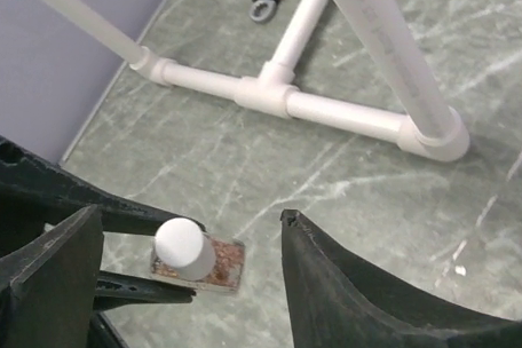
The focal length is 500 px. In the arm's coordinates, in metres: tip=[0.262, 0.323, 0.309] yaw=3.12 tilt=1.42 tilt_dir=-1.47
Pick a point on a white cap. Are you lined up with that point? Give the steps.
White cap: at (182, 245)
Spot straight below the gripper: (200, 222)
Error right in the picture ≈ -0.006 m
Error up in the picture ≈ -0.006 m
Picture right, in the arm's axes = (cos(yaw), sin(yaw)) = (cos(3.12), sin(3.12)) = (-1.000, 0.022)
Picture up, in the arm's axes = (-sin(yaw), cos(yaw)) = (-0.022, -1.000)
Move = error right * picture right + error up * picture up = -0.006 * (-1.000, 0.022) + (-0.006) * (-0.022, -1.000) = (0.006, 0.006) m
Goal = tip + move = (0.262, 0.323) + (0.006, 0.006) = (0.268, 0.329) m
Distance to move = sqrt(0.006^2 + 0.006^2) = 0.008 m
Lined up (within 0.02 m)? 0.008 < 0.02, so yes
